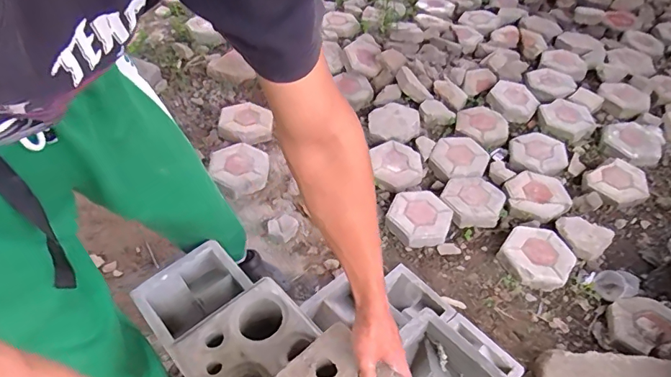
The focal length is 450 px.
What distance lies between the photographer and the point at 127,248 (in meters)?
1.40

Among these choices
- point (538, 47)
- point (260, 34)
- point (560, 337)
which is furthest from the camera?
point (538, 47)

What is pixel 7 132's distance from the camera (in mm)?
320

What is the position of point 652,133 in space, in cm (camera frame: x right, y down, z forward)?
(117.2, -20.4, 164.7)

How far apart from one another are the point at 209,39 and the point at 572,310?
5.537ft

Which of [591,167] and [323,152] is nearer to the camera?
[323,152]

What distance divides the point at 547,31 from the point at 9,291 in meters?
2.19

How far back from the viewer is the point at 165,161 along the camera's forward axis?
71.7 centimetres

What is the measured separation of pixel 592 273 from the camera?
1.29 metres

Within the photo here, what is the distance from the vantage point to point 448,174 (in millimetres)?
1574

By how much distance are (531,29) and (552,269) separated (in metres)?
1.24

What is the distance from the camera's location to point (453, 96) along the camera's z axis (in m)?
1.80

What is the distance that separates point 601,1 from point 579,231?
1528 millimetres

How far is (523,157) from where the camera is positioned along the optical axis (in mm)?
1587

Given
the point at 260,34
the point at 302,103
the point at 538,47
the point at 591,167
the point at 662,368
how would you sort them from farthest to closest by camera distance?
the point at 538,47 > the point at 591,167 > the point at 662,368 > the point at 302,103 > the point at 260,34

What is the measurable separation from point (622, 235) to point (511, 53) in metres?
0.97

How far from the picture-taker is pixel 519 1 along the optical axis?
88.22 inches

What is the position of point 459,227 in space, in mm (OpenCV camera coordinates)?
(402, 127, 1442)

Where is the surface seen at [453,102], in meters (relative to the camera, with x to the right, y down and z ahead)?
(0.468, -0.342, 1.773)

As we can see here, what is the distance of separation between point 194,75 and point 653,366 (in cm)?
177.1

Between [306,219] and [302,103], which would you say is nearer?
[302,103]

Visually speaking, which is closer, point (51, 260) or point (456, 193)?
point (51, 260)

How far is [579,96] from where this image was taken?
179.1 centimetres
